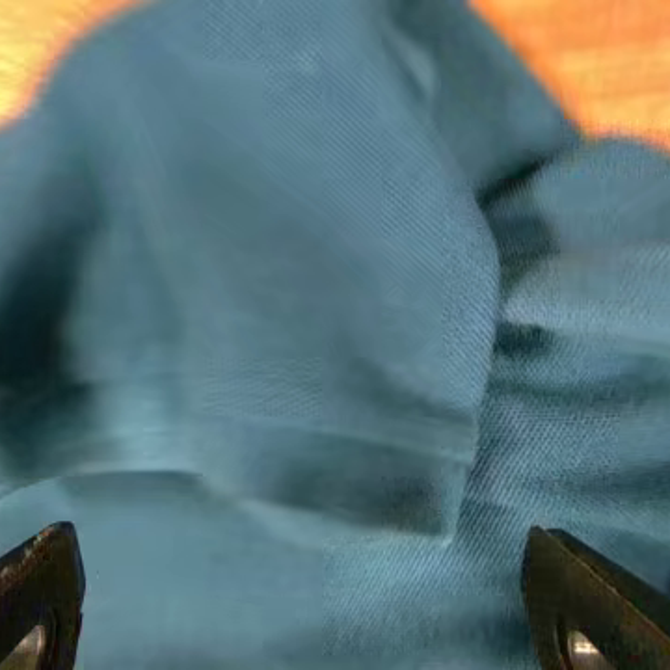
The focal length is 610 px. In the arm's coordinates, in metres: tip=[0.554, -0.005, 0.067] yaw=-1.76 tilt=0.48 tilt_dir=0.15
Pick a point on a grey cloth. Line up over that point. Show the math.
Grey cloth: at (166, 300)
Spot straight below the gripper: (360, 468)
Error right in the picture ≈ -0.058 m
Error up in the picture ≈ 0.046 m
Picture right, in the arm's axes = (cos(yaw), sin(yaw)) = (cos(-1.76), sin(-1.76)) = (-0.188, -0.982)
Picture up, in the arm's axes = (-sin(yaw), cos(yaw)) = (0.982, -0.188)
Move = error right × picture right + error up × picture up = -0.058 × (-0.188, -0.982) + 0.046 × (0.982, -0.188) = (0.056, 0.048) m
Goal = tip + move = (0.554, -0.005) + (0.056, 0.048) = (0.610, 0.043) m
Distance to move = √(0.056² + 0.048²) = 0.074 m
Lined up before the move (within 0.02 m)? 0.074 ≥ 0.02, so no
